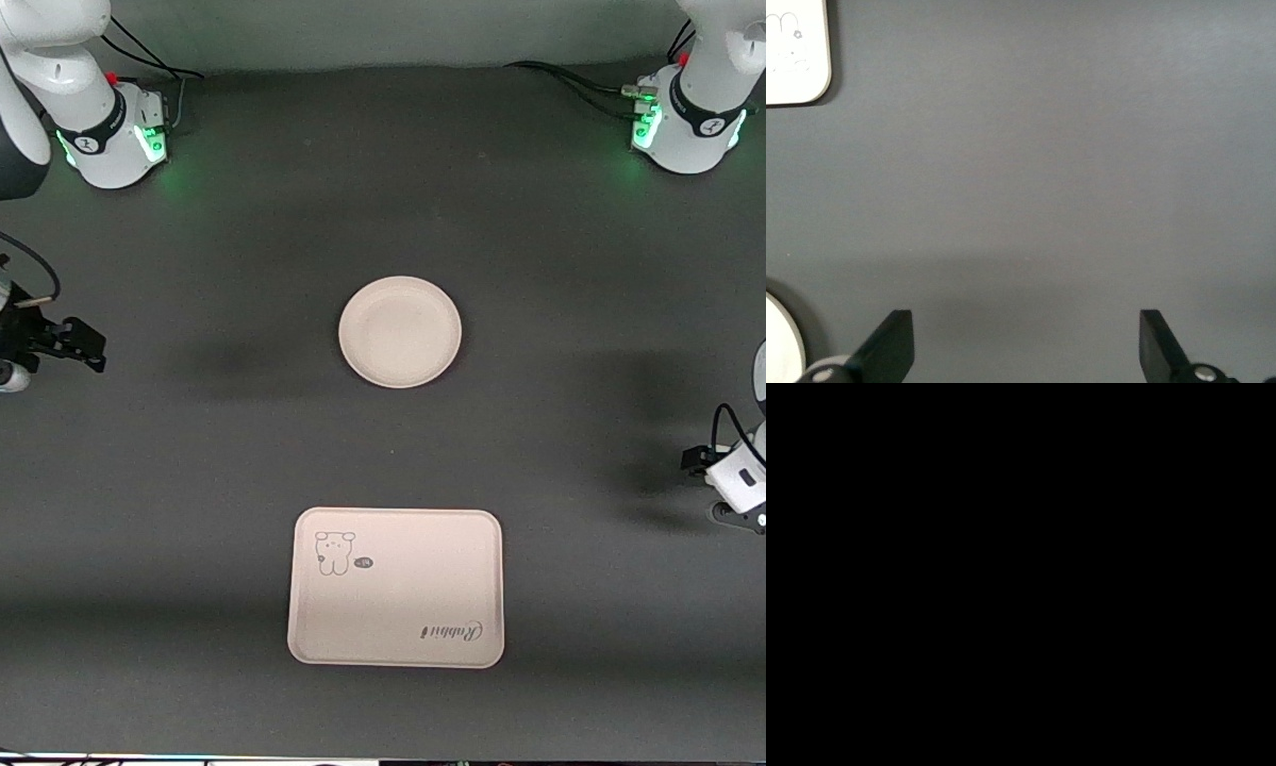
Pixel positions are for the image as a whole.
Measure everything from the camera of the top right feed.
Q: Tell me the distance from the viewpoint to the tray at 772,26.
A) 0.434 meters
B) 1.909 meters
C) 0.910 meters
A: A)
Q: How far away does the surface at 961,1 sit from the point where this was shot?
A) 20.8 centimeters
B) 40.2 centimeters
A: B)
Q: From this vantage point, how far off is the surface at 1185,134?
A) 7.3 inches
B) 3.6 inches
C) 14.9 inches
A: C)
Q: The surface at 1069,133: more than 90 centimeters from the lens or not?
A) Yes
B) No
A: B)
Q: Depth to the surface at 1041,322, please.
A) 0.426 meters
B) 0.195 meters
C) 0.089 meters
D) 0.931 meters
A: A)
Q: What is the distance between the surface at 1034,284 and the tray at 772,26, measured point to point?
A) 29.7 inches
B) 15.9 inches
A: B)
